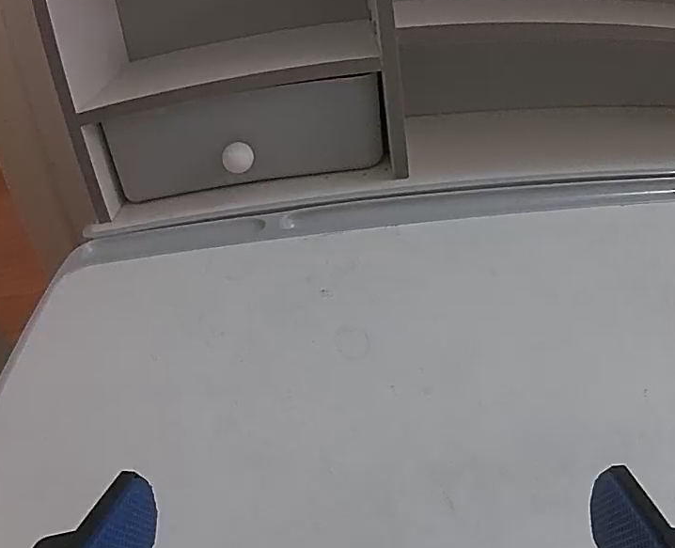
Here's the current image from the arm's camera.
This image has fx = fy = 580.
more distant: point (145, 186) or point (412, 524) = point (145, 186)
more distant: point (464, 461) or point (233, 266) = point (233, 266)
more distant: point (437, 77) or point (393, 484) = point (437, 77)
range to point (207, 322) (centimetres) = 34
